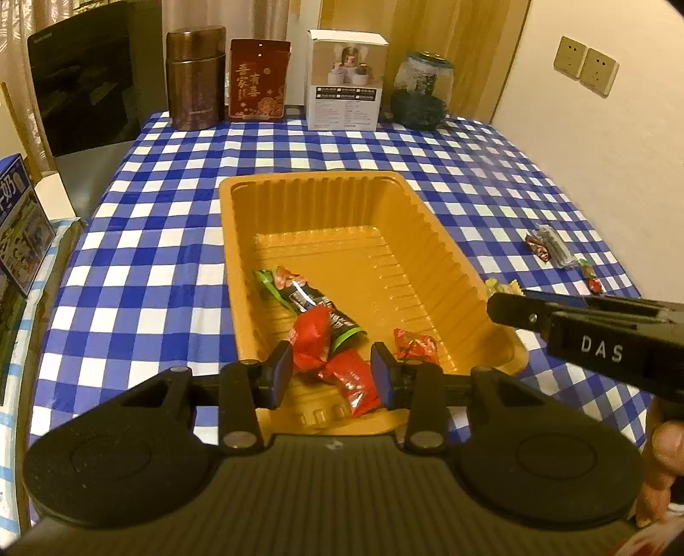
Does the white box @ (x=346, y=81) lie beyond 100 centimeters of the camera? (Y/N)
N
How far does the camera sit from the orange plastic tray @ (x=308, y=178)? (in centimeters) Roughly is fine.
34 centimeters
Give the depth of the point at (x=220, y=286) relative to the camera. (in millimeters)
299 millimeters
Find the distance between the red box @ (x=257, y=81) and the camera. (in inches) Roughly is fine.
19 inches
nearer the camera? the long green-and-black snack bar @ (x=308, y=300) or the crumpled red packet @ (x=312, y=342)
The crumpled red packet
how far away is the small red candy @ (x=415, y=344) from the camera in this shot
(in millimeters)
267 millimeters
